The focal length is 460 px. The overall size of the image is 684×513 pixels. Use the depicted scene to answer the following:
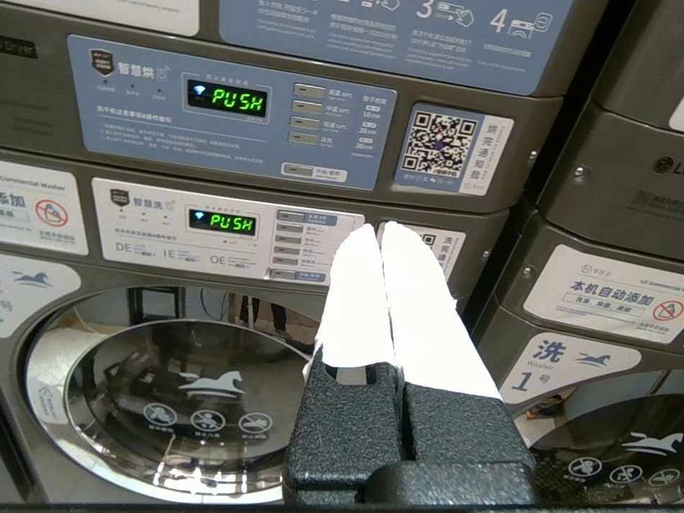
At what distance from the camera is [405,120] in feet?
1.395

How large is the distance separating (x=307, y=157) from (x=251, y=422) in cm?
46.9

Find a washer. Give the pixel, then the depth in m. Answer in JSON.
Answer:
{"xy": [189, 400], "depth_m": 0.692}

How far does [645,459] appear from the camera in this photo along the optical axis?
760mm

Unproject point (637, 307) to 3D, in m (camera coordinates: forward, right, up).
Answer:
(0.544, 0.350, -0.060)

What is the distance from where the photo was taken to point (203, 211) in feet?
1.560

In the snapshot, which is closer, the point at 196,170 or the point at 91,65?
the point at 91,65

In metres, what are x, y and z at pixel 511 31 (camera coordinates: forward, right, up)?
(0.383, 0.140, 0.186)

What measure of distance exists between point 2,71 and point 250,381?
470mm

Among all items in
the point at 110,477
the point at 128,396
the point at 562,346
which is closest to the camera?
the point at 562,346

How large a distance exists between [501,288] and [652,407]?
1.068 ft

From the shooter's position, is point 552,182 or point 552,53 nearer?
point 552,53

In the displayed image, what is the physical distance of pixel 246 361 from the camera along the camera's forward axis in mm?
649

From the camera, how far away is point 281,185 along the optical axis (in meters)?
0.459

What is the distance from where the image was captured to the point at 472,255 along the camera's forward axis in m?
0.535

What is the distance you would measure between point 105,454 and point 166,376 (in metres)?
0.216

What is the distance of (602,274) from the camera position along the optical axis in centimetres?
52.1

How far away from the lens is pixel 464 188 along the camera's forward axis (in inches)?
18.73
